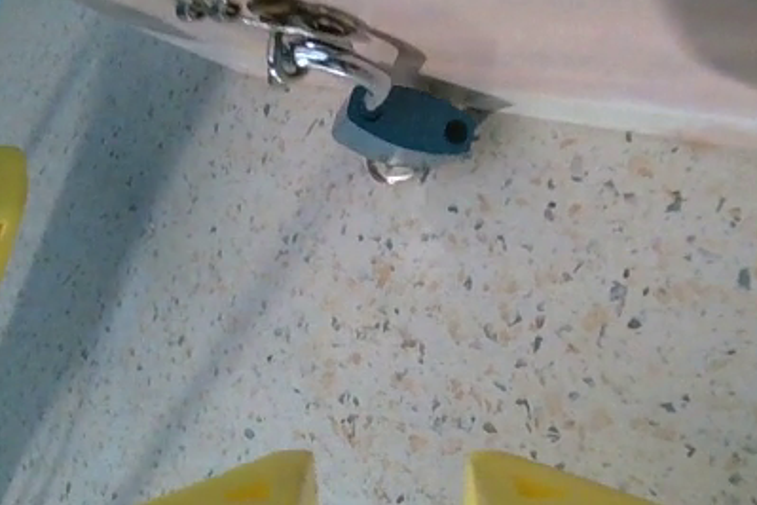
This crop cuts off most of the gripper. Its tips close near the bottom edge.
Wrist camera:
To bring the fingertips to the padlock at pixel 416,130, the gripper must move 1 cm right, 2 cm up and 7 cm forward.
